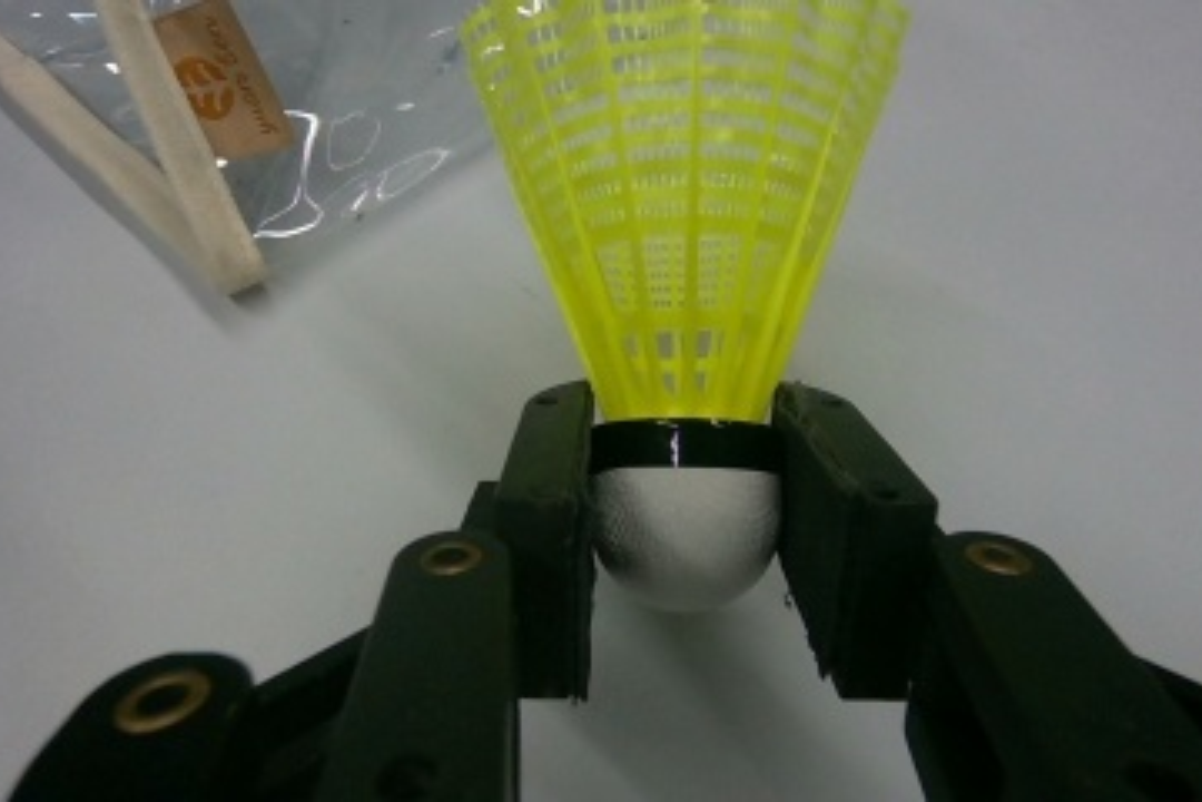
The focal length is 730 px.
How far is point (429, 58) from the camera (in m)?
0.198
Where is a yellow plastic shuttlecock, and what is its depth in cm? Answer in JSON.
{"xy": [686, 108], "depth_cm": 7.3}
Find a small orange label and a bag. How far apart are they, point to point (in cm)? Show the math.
Small orange label: pixel (218, 71), depth ~ 15.3 cm
Bag: pixel (332, 85), depth ~ 19.4 cm
Gap across the image ~ 1.7 cm
Depth gap = 19.4 - 15.3 = 4.1 cm
Distance = sqrt(gap across the image**2 + depth gap**2) = sqrt(1.7**2 + 4.1**2) = 4.4 cm
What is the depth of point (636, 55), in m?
0.073
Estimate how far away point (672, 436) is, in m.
0.077
